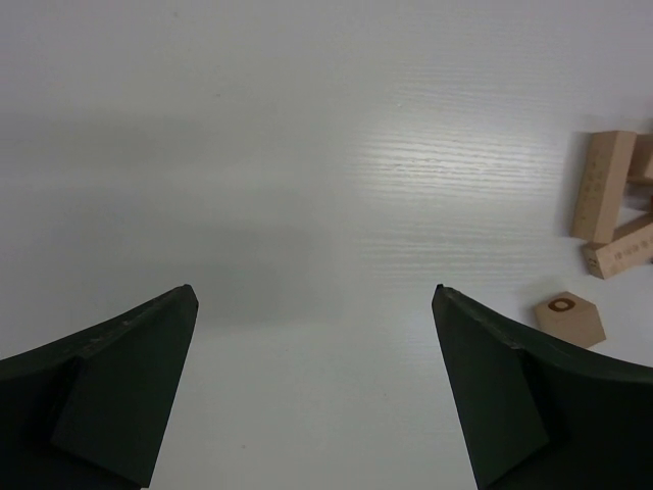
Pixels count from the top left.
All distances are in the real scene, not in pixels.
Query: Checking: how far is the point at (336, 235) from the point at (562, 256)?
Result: 17.1 centimeters
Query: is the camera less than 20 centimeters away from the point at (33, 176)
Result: nope
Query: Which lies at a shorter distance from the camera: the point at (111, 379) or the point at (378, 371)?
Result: the point at (111, 379)
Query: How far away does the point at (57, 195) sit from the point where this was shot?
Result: 25.9 centimeters
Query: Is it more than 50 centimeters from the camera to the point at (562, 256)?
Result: nope
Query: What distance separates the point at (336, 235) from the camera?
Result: 27.9 centimeters
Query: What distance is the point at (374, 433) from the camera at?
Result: 31.3 centimeters
